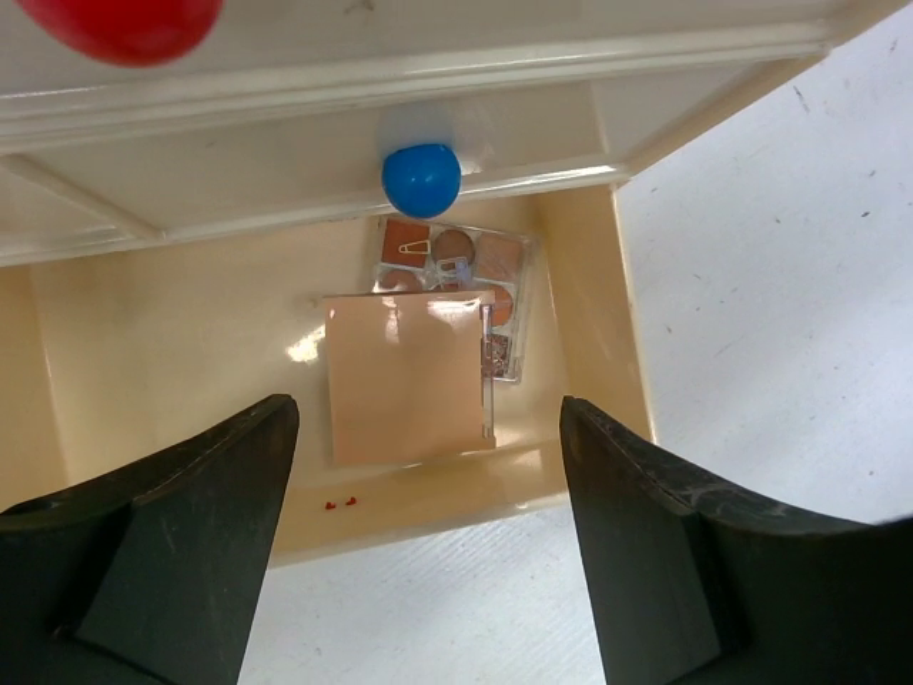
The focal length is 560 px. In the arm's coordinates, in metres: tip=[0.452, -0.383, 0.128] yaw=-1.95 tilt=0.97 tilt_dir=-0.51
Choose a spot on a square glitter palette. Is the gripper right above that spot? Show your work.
Square glitter palette: at (425, 257)
Going straight down, the gripper lands at: (401, 403)
Error right in the picture: about 0.013 m
Error up in the picture: about 0.063 m
Picture right, in the arm's axes = (cos(yaw), sin(yaw)) = (cos(-1.95), sin(-1.95)) = (-0.370, -0.929)
Picture up, in the arm's axes = (-sin(yaw), cos(yaw)) = (0.929, -0.370)
Move = error right * picture right + error up * picture up = 0.013 * (-0.370, -0.929) + 0.063 * (0.929, -0.370) = (0.054, -0.035) m
Goal = tip + move = (0.452, -0.383) + (0.054, -0.035) = (0.506, -0.418) m
Length of the move = sqrt(0.054^2 + (-0.035)^2) = 0.064 m
Lined up (within 0.02 m)? 0.064 >= 0.02, so no
